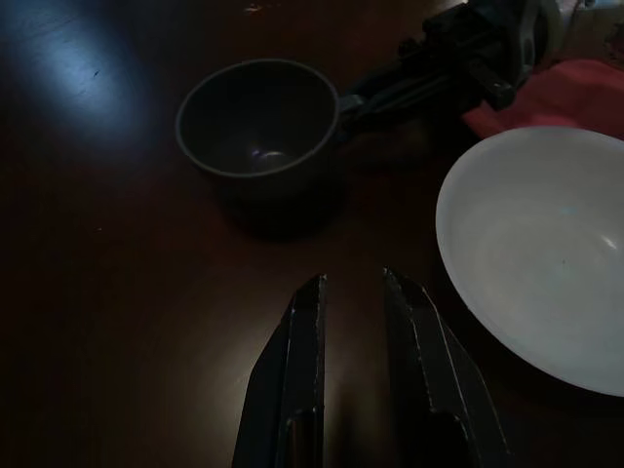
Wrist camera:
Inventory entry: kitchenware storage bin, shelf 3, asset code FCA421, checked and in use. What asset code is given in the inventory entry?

The asset code is FCA421.

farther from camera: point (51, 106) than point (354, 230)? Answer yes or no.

yes

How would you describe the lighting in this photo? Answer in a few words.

Dim, with dark shadows

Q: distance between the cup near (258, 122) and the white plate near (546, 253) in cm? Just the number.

20.6

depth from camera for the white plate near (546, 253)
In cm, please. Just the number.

24.5

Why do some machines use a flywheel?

A flywheel stores rotational energy and helps keep the machine's speed steady.

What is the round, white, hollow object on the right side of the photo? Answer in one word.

Bowl

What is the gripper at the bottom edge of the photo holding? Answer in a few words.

Nothing, its jaws are empty

